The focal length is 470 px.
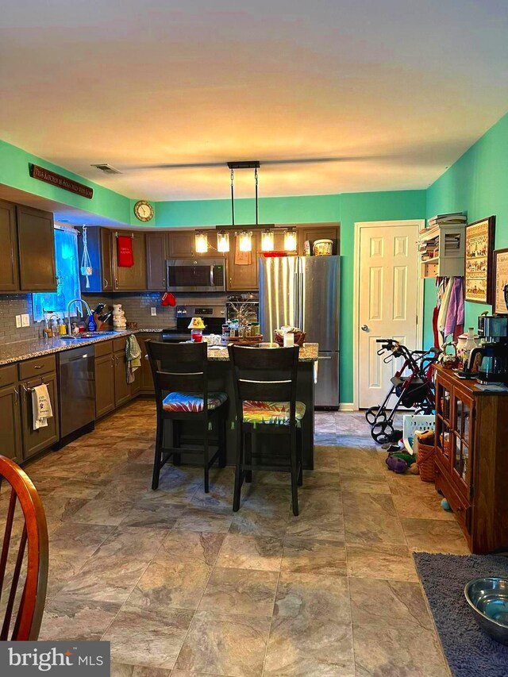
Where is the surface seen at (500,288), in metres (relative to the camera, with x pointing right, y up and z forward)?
(1.53, 0.31, 2.93)

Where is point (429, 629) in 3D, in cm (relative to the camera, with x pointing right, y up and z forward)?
(73, -122, 197)

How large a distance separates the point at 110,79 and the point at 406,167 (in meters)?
2.81

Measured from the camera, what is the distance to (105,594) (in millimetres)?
2215

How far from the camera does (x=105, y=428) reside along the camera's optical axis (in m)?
4.91

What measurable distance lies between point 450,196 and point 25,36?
11.5 feet

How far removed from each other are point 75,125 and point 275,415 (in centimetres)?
230

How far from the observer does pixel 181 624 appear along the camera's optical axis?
6.62 ft

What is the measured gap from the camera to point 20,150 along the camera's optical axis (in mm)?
3574

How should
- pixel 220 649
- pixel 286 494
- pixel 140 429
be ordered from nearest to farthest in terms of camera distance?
pixel 220 649
pixel 286 494
pixel 140 429

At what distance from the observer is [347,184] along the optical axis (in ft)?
16.2

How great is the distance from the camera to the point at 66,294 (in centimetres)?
561

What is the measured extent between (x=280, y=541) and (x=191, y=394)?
1.17 metres

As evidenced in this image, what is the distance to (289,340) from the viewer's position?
3.63 metres

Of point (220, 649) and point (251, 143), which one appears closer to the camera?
point (220, 649)

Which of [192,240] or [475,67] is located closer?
[475,67]

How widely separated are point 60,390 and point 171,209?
108 inches

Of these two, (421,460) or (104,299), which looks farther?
(104,299)

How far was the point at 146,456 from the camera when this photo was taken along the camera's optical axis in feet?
13.3

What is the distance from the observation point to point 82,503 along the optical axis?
317 cm

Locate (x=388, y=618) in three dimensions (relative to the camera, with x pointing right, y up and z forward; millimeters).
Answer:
(579, -1207, 2035)

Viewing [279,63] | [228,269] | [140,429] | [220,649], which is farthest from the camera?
[228,269]

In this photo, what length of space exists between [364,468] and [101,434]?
2575mm
